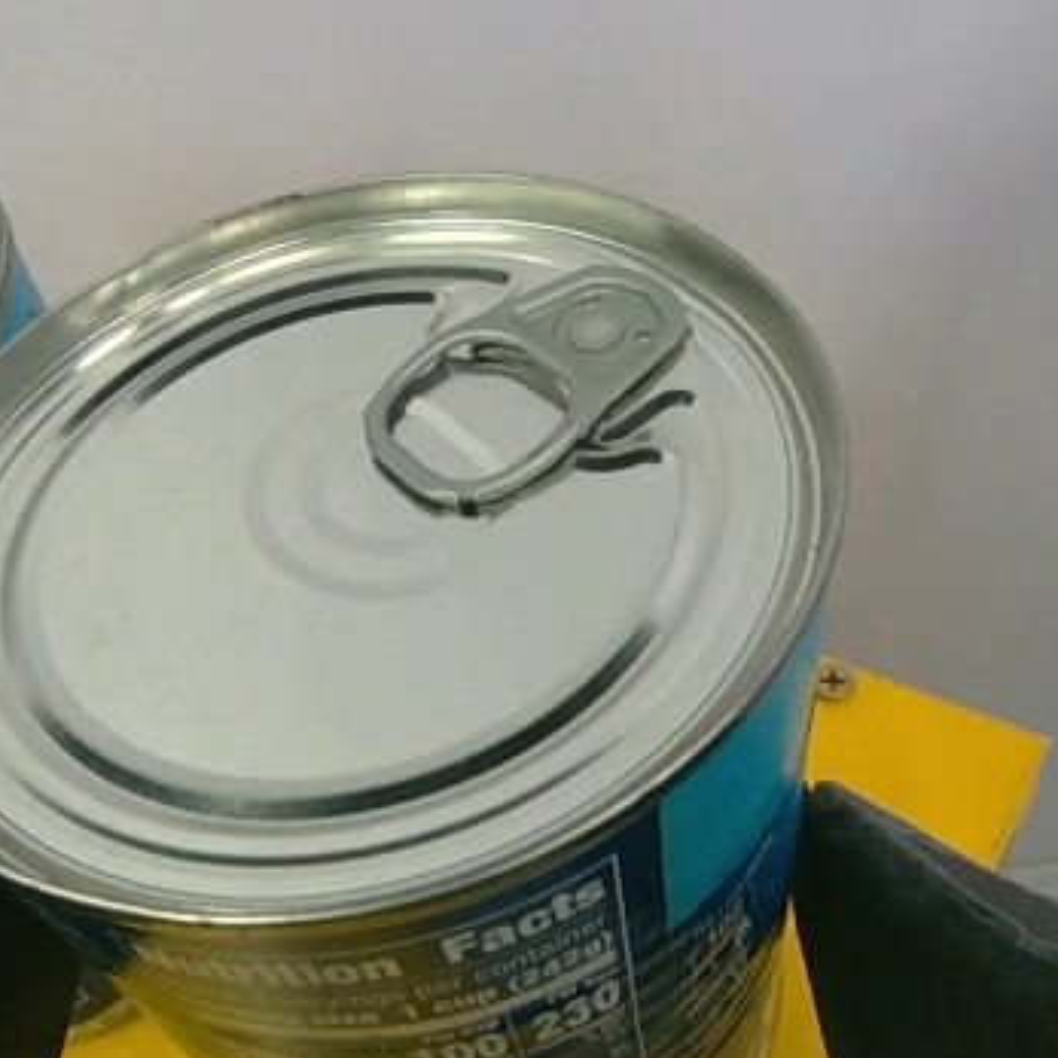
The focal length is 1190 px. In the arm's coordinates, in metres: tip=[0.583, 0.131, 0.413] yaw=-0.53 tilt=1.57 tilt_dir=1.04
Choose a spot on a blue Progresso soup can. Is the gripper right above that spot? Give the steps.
Blue Progresso soup can: at (336, 614)
Where the gripper would land: (439, 820)
Offset right in the picture: about 0.002 m
Offset up in the picture: about -0.016 m, ignoring height (the point only appears above the landing spot because of the viewpoint)
Picture right, in the arm's axes = (cos(yaw), sin(yaw)) = (cos(-0.53), sin(-0.53)) = (0.863, -0.506)
Picture up, in the arm's axes = (-sin(yaw), cos(yaw)) = (0.506, 0.863)
Move = offset right * picture right + offset up * picture up = 0.002 * (0.863, -0.506) + (-0.016) * (0.506, 0.863) = (-0.006, -0.015) m
Target = tip + move = (0.583, 0.131) + (-0.006, -0.015) = (0.577, 0.116) m
Length of the move = sqrt((-0.006)^2 + (-0.015)^2) = 0.016 m
Lined up (within 0.02 m)? 0.016 < 0.02, so yes
